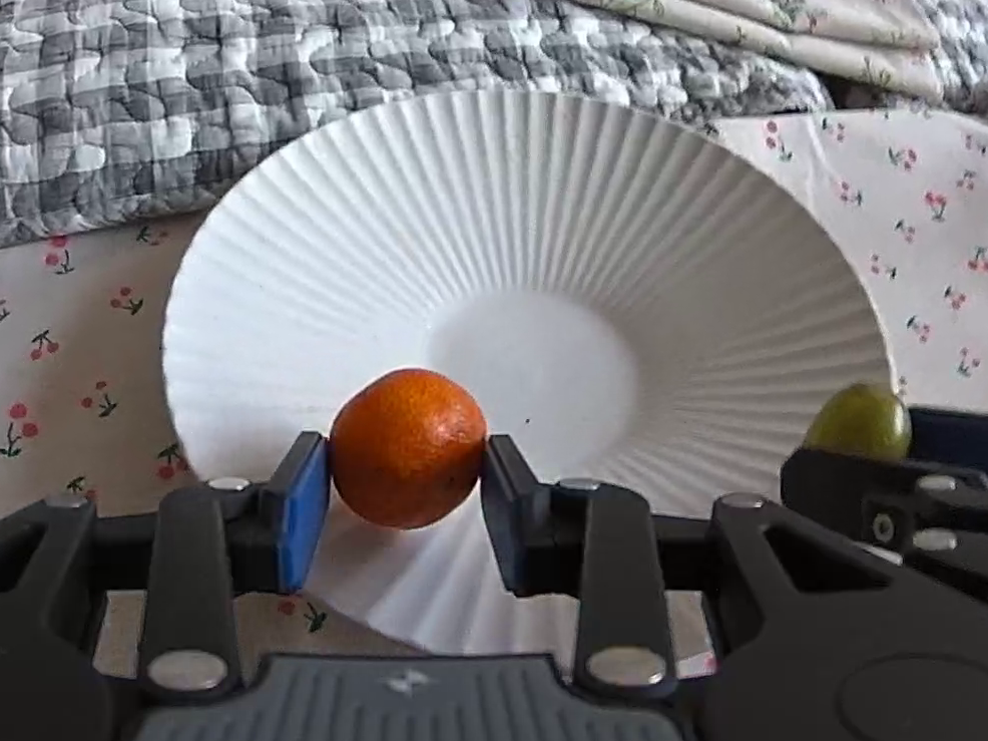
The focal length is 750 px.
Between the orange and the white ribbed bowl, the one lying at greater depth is the white ribbed bowl.
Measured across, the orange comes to 33 millimetres.
